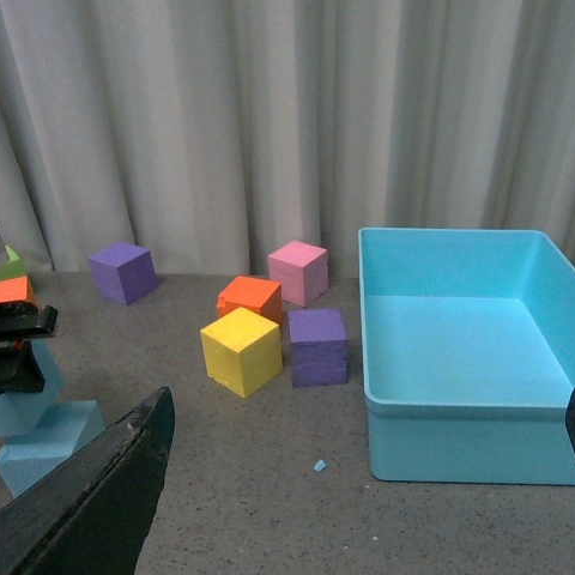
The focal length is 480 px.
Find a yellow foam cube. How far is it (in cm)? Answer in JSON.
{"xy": [242, 342], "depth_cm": 47.5}
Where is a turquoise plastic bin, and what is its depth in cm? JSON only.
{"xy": [484, 328], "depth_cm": 59.9}
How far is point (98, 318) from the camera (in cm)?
63.1
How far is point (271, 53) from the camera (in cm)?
58.6
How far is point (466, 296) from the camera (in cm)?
66.5
